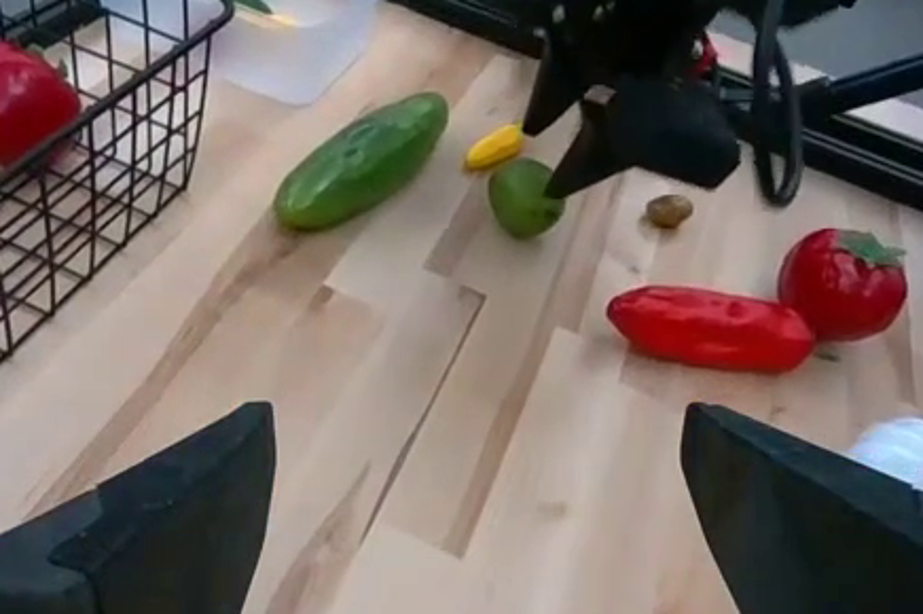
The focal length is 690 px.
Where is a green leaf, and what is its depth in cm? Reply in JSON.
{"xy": [883, 255], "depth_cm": 40.3}
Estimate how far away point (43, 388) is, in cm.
32.5
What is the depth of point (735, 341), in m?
0.391
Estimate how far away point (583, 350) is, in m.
0.398
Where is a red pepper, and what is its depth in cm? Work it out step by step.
Pixel: (695, 327)
Endpoints: (609, 312), (812, 346)
Size in pixels = sqrt((812 - 609)^2 + (346 - 312)^2) = 206 px
True size ≈ 12.0 cm
Depth = focal length * true size / size in pixels = 690 * 12.0 / 206 = 40.2 cm
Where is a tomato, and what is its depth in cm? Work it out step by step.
Pixel: (841, 280)
Endpoints: (842, 231), (842, 339)
Size in pixels = 339 - 231 = 108 px
True size ≈ 6.5 cm
Depth = focal length * true size / size in pixels = 690 * 6.5 / 108 = 41.5 cm
